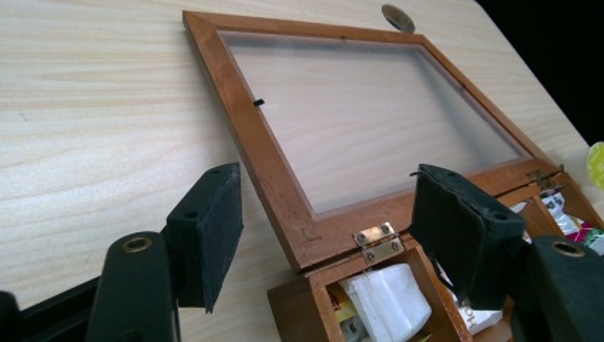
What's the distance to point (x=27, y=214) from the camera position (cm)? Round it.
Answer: 14 centimetres
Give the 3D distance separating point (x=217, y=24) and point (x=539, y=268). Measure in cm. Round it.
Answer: 23 centimetres
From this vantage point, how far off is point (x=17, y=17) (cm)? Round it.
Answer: 18 centimetres
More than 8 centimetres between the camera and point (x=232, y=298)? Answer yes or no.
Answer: yes
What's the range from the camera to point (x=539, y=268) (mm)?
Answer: 56 millimetres
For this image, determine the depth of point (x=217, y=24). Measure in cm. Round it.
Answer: 22 centimetres
